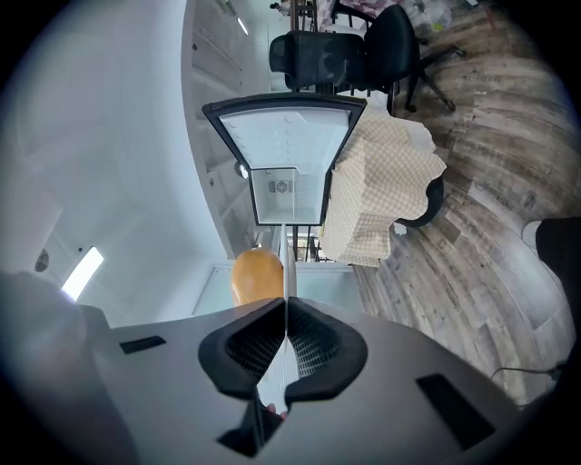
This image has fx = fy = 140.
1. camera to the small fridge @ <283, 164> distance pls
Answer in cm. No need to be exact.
The camera is 65 cm from the small fridge @ <283, 164>.
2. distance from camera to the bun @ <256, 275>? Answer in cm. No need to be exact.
Roughly 13 cm from the viewpoint.
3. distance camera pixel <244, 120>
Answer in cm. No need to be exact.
About 34 cm.
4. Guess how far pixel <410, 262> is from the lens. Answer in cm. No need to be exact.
That's 94 cm.
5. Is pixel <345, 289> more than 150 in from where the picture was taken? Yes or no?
no
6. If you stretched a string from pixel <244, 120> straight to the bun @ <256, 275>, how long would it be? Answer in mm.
Close to 447 mm.
